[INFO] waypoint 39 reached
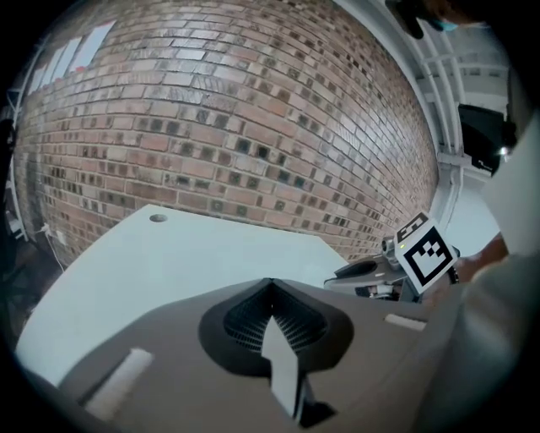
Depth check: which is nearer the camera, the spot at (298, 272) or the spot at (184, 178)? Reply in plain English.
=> It's the spot at (298, 272).
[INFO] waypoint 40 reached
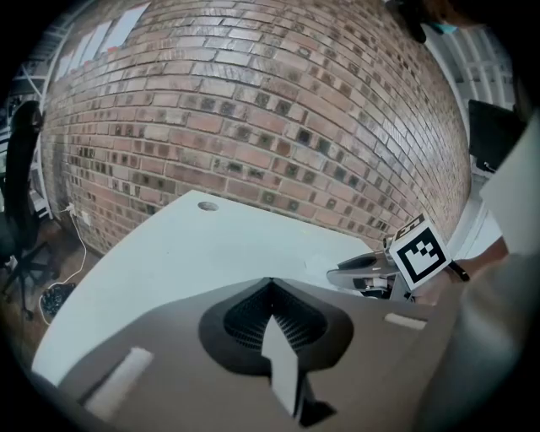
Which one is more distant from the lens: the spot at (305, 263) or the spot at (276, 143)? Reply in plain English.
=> The more distant is the spot at (276, 143).
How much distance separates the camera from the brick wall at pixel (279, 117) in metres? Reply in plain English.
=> I'd estimate 0.340 m.
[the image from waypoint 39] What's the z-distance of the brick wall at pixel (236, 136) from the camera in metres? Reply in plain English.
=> Its depth is about 0.396 m.
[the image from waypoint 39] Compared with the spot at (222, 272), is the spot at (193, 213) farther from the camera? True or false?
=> true
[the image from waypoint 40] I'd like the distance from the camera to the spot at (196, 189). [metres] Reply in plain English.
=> 0.410 m.
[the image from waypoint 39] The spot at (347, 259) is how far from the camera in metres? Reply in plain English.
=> Maybe 0.868 m.
